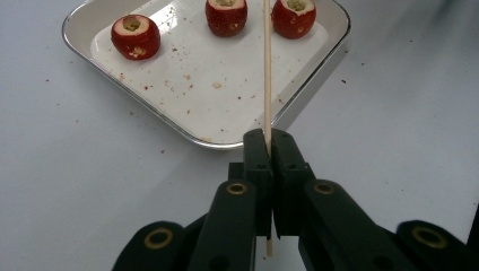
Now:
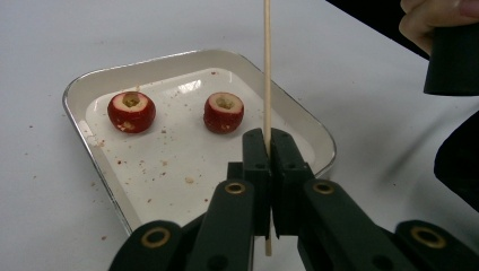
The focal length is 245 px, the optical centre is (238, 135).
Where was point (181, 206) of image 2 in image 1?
[218, 108]
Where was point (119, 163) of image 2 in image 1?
[146, 88]
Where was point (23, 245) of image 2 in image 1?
[99, 173]
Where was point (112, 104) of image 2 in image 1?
[115, 32]
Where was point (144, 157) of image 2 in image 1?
[166, 77]
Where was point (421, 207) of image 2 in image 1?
[441, 53]
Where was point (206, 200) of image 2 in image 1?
[239, 98]
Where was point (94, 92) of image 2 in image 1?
[89, 29]
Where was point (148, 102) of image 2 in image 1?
[149, 21]
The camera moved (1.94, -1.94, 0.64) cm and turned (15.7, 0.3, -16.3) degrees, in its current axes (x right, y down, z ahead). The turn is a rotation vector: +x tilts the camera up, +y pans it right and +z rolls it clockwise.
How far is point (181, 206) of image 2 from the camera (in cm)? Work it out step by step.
Same point in image 1: (218, 108)
Lens distortion: small
Corrected for the turn = (218, 108) rotated by (-15.7, -0.3, 16.3) degrees = (215, 170)
Parallax in y = 170 - 206 = -36 px
Pixels from centre = 170 - 135 = 35 px
Depth = (focal length * move down - pixels from centre * move ahead) / parallax = (245 * (-1.94) - 35 * 0.64) / (-36) = (-475.3 - 22.4) / (-36) = -497.7 / (-36) = 13.8 cm
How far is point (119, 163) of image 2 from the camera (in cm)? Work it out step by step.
Same point in image 1: (146, 88)
Lens distortion: small
Corrected for the turn = (146, 88) rotated by (-15.7, -0.3, 16.3) degrees = (154, 131)
Parallax in x = 154 - 119 = 35 px
Pixels from centre = 154 - 238 = -84 px
Depth = (focal length * move right - pixels from centre * move ahead) / parallax = (245 * 1.94 - (-84) * 0.64) / 35 = (475.3 - (-53.76)) / 35 = 529.06 / 35 = 15.1 cm
